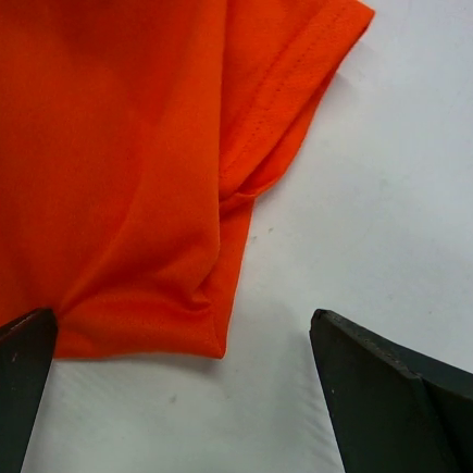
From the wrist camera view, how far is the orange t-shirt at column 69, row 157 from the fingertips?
The gap is 2.7 inches.
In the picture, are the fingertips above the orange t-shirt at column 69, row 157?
No.
